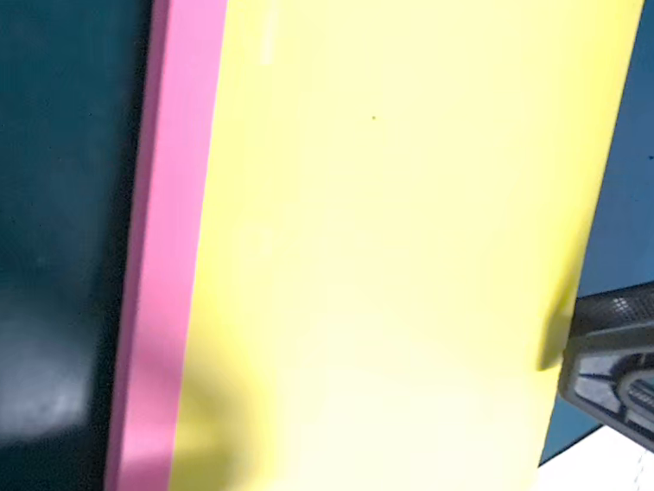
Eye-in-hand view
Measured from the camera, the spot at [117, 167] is 8.1 cm away.
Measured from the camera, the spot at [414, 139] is 12.7 cm away.
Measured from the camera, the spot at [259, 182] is 9.9 cm away.
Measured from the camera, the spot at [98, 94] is 7.6 cm away.
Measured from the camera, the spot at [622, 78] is 19.6 cm away.
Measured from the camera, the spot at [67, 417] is 8.5 cm away.
